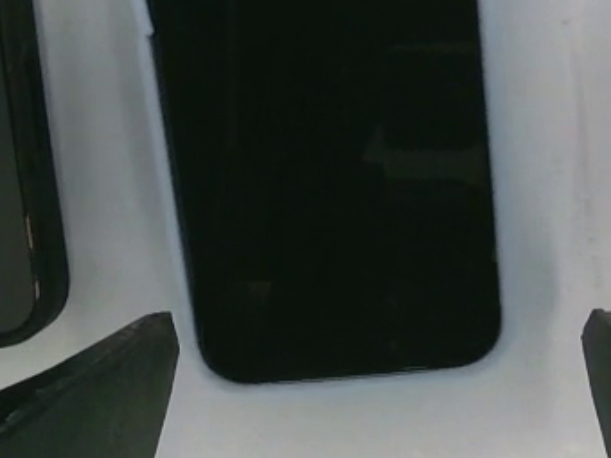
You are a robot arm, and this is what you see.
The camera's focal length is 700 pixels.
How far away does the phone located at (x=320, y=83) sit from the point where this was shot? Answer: 150 millimetres
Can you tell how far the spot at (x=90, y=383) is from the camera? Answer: 111 millimetres
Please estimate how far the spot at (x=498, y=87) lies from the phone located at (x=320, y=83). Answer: 40 millimetres
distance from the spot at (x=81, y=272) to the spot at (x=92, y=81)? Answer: 45 millimetres
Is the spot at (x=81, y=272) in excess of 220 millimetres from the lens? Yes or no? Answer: no
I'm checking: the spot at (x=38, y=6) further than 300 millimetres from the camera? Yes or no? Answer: no
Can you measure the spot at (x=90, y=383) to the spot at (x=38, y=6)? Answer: 93 millimetres
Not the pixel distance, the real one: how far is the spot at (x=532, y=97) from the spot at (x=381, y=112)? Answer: 35 millimetres
